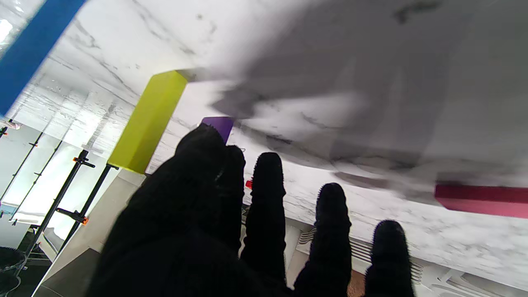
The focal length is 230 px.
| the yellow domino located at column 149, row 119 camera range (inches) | 3.4 |
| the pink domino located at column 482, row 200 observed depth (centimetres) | 9.1 |
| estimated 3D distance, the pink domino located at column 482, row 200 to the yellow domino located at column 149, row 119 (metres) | 0.138 |
